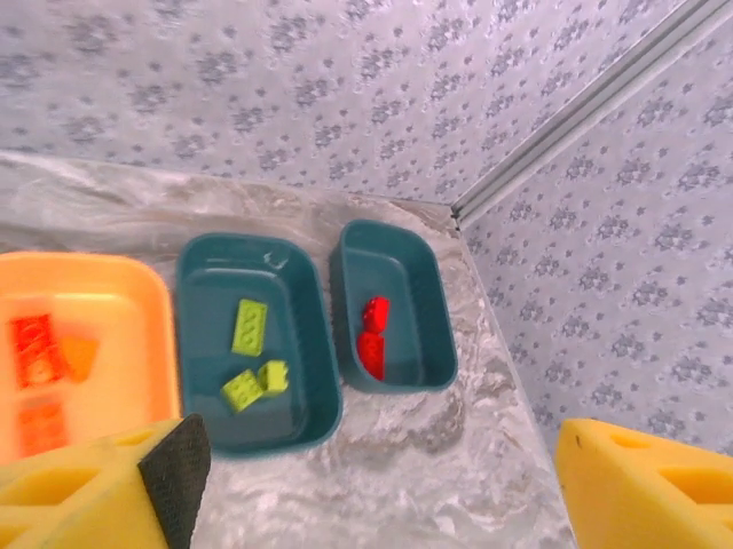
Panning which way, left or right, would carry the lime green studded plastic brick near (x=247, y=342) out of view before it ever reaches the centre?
Right.
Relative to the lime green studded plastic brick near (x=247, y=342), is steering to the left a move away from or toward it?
Toward.
